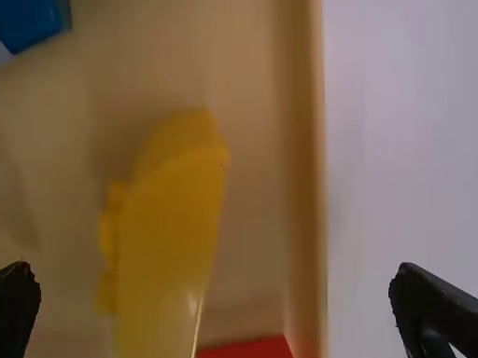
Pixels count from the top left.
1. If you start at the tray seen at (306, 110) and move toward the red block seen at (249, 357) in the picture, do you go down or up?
down
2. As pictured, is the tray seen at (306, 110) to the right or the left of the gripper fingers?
right
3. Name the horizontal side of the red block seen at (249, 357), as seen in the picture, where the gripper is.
left
